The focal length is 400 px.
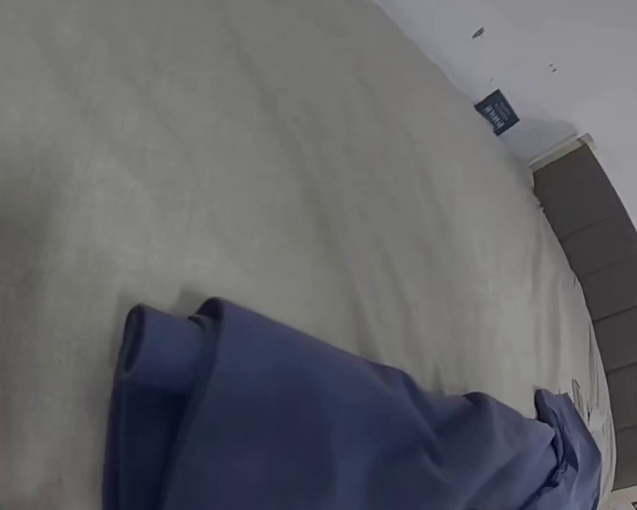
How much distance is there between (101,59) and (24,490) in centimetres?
14.0

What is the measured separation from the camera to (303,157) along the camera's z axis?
181 millimetres

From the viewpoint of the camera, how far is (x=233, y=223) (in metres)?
0.135

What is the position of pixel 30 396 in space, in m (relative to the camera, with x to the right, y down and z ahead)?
(-0.066, 0.031, 0.071)

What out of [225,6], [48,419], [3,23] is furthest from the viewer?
[225,6]

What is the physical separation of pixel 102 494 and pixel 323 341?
0.085 meters

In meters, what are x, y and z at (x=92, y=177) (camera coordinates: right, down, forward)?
(-0.064, -0.025, 0.103)

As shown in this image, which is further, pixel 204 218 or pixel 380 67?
pixel 380 67

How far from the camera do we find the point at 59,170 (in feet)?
0.314

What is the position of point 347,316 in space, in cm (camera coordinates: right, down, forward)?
(1.2, 2.5, 16.2)

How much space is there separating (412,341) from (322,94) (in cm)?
14.2

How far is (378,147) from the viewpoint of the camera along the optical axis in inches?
9.62

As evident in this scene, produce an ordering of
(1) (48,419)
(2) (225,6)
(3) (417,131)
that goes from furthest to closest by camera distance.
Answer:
1. (3) (417,131)
2. (2) (225,6)
3. (1) (48,419)

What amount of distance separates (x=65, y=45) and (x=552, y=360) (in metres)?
0.511

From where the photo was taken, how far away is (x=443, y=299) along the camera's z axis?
23.4cm

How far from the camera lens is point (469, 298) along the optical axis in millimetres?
267

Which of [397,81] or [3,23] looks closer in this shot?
[3,23]

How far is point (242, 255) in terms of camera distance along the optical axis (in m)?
0.133

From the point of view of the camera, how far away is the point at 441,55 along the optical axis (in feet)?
2.191

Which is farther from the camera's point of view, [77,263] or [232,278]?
[232,278]

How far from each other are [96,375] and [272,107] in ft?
0.461

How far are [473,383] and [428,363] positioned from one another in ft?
0.190

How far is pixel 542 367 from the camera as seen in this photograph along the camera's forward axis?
1.231 ft
